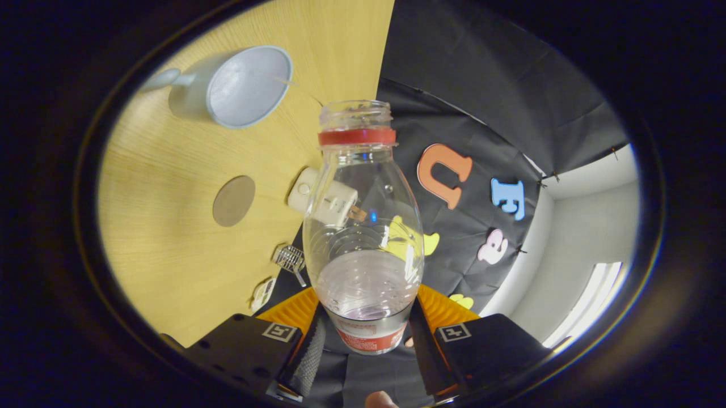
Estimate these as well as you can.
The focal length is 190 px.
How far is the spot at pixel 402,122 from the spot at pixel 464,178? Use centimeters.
About 49.3 cm.
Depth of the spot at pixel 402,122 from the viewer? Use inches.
About 33.7 in from the camera.
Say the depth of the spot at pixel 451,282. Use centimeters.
Estimated at 93.4 cm.
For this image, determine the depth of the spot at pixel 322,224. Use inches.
3.2 in or so.
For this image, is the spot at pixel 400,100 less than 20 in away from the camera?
no
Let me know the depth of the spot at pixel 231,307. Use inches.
I'd say 14.7 in.
